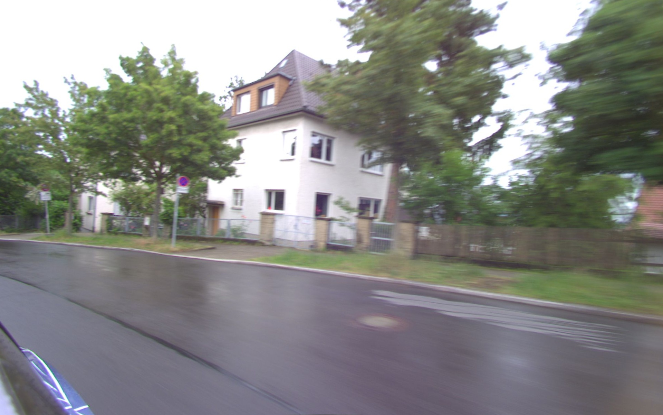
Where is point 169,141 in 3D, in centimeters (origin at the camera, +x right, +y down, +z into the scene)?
(-580, -233, 1272)

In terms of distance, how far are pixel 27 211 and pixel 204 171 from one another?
19240mm

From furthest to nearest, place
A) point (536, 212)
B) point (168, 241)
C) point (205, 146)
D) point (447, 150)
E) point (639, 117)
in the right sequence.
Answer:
point (168, 241), point (205, 146), point (536, 212), point (447, 150), point (639, 117)

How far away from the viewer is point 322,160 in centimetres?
2114

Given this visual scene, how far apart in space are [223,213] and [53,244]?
8.71 metres

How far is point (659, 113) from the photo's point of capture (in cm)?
506

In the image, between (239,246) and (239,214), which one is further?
(239,214)

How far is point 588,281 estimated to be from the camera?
6.38 metres

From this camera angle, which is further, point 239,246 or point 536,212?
point 239,246

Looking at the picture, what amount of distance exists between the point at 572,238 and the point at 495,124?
17.7 ft

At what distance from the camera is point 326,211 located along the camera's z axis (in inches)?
761

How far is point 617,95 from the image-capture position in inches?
204

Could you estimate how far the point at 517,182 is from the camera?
62.1ft

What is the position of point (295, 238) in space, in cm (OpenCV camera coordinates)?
(-141, 141, 1561)

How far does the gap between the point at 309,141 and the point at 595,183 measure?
11.8 metres

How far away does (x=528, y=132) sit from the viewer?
11266 mm

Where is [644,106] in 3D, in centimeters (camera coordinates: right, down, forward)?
(466, -142, 505)

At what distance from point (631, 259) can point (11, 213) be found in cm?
3976

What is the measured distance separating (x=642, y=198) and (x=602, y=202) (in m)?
1.52

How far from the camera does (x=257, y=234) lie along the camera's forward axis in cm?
1950

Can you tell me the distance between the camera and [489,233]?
1151 centimetres

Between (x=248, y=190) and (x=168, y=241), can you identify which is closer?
(x=168, y=241)

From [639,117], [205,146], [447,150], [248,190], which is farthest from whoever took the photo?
[248,190]
